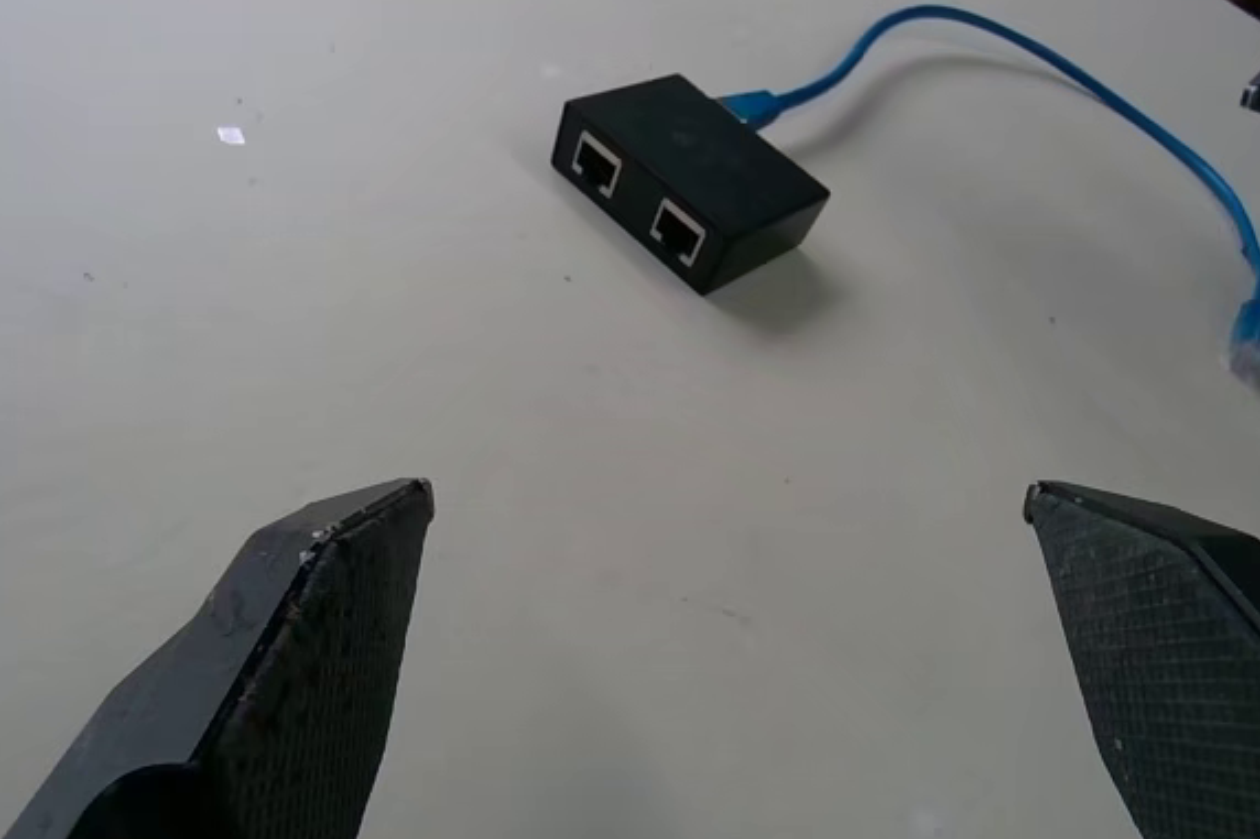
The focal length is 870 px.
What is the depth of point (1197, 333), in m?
0.29
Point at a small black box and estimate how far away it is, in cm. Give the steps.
Location: (668, 164)
Edges: (587, 97), (779, 254)
Size in pixels = √((779 − 587)² + (254 − 97)²) = 248 px
True size ≈ 6.2 cm
Distance from the camera = focal length × true size / size in pixels = 870 × 6.2 / 248 = 21.8 cm
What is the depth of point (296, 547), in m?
0.07
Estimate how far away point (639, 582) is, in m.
0.16
